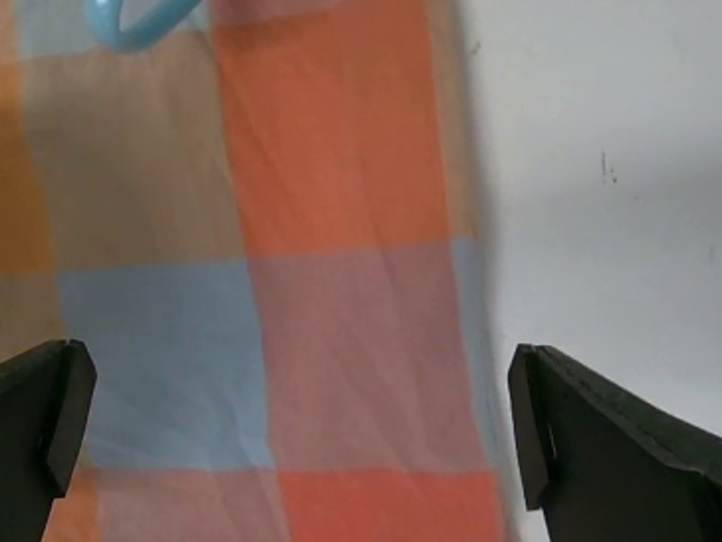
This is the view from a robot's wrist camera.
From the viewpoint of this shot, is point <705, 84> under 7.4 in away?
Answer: no
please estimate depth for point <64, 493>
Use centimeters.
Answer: I'd say 14.2 cm.
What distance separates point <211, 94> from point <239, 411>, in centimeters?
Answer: Roughly 14.9 cm.
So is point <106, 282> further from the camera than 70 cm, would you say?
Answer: no
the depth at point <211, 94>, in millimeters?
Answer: Somewhere near 346 mm.
